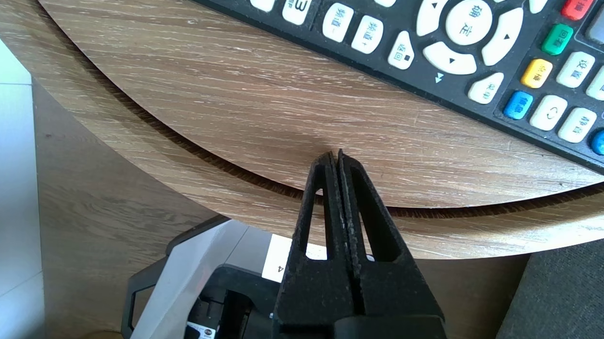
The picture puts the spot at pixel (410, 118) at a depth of 11.8 cm.
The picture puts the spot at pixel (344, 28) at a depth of 10.2 cm.
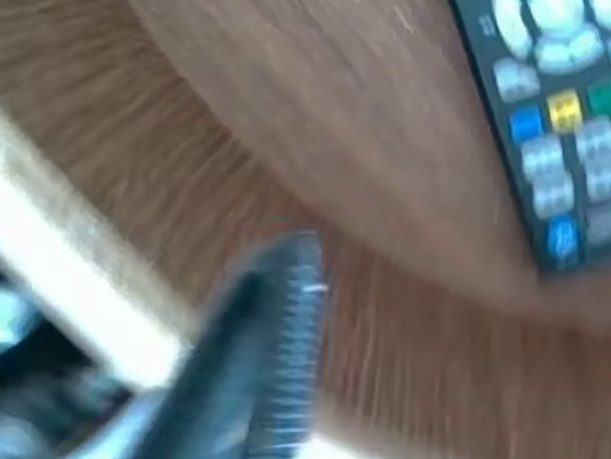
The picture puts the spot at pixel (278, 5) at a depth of 25.9 cm.
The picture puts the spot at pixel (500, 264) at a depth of 26.9 cm.
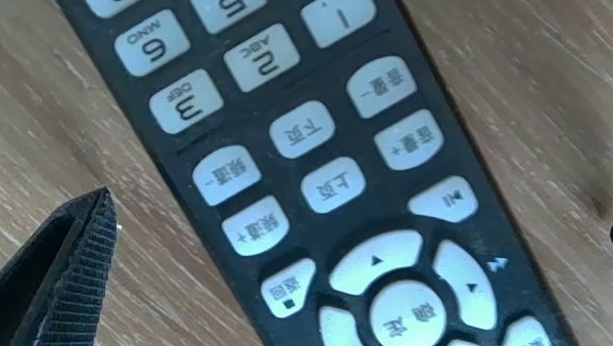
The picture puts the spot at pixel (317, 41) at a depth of 11.0 cm.
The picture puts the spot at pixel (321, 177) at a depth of 11.2 cm.
